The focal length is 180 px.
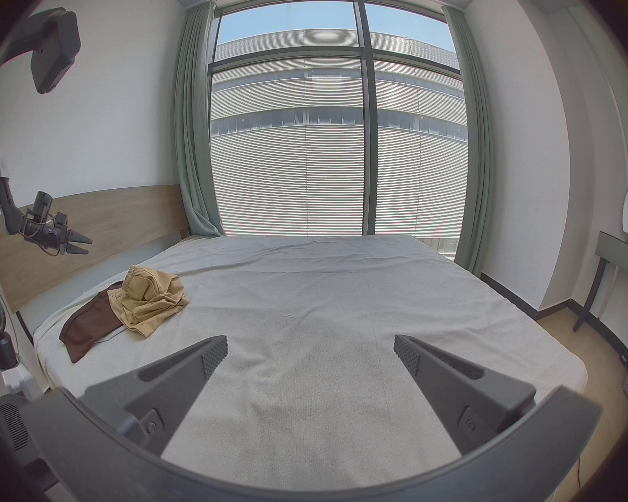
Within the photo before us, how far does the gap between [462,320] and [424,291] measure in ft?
0.650

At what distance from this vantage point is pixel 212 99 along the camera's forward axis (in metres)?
1.190

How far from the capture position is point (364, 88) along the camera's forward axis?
3.748 ft

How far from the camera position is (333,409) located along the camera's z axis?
0.266 m

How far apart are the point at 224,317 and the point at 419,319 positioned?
0.597 meters

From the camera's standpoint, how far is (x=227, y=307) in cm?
55.8

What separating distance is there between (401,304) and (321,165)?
1.255m

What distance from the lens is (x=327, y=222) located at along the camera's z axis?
1568mm

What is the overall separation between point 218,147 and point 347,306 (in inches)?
63.26

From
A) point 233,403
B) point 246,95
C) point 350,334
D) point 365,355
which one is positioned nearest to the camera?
point 233,403

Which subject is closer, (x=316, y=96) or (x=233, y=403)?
(x=233, y=403)

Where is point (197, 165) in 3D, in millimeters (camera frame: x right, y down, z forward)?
(-964, -706, 1237)

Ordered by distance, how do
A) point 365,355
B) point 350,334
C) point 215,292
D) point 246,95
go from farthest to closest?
point 246,95 → point 215,292 → point 350,334 → point 365,355

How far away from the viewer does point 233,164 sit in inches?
53.89

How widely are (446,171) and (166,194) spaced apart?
7.792 ft

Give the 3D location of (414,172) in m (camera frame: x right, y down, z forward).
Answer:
(0.848, -0.651, 1.331)

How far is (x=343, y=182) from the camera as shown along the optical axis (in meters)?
1.470

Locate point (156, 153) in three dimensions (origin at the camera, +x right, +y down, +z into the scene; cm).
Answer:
(-125.2, -77.4, 103.0)

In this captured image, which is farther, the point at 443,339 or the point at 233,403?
the point at 443,339

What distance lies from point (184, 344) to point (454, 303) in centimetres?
86.1

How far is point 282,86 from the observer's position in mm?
1194

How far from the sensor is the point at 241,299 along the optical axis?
609 millimetres

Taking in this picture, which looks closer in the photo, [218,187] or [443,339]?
[443,339]
